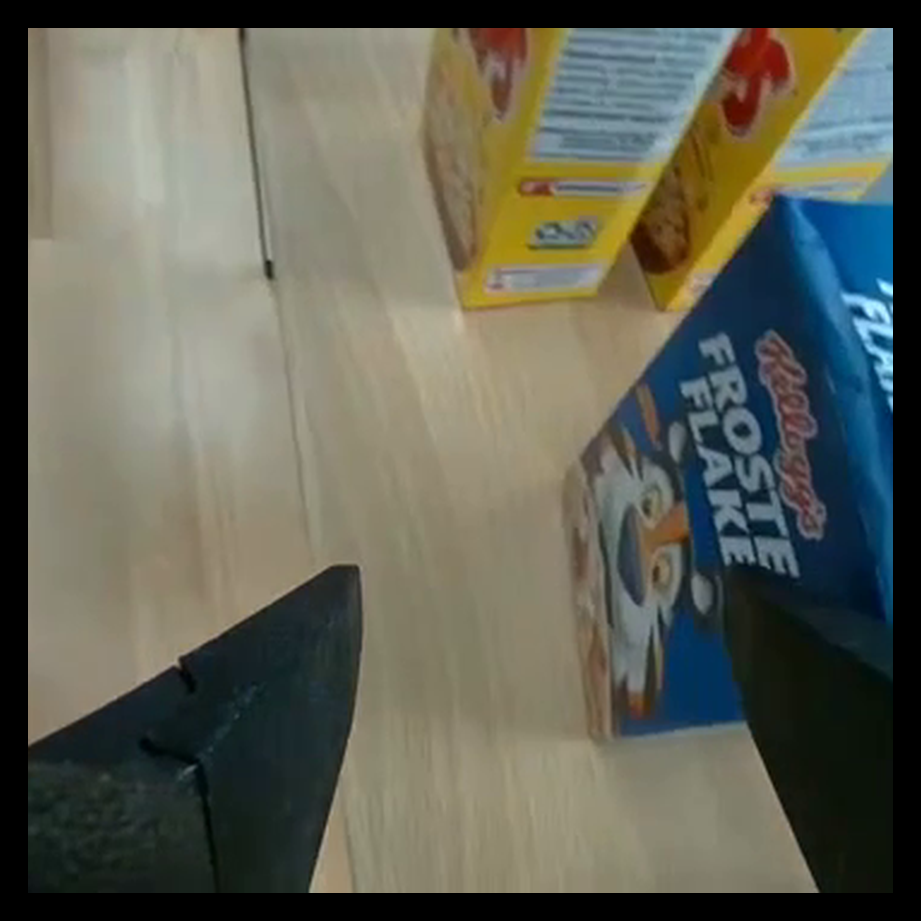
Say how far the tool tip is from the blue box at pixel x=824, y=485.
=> 39 mm
